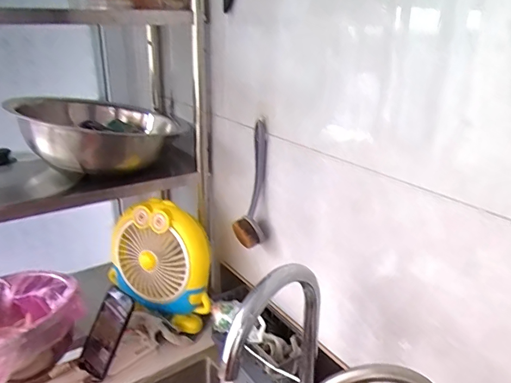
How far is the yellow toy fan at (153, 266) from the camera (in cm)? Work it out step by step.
Opposite edges: (171, 201), (172, 326)
True size across the line of sight ≈ 27.4 cm
Size in the image = √((172 − 171)² + (326 − 201)²) = 125 px
Focal length ≈ 430 px
Depth = focal length × true size ÷ size in the image = 430 × 27.4 ÷ 125 = 94.3 cm
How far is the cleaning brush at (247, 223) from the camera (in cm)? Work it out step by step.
Opposite edges: (257, 120), (255, 246)
True size across the line of sight ≈ 23.4 cm
Size in the image = √((257 − 255)² + (246 − 120)²) = 126 px
Depth = focal length × true size ÷ size in the image = 430 × 23.4 ÷ 126 = 79.9 cm
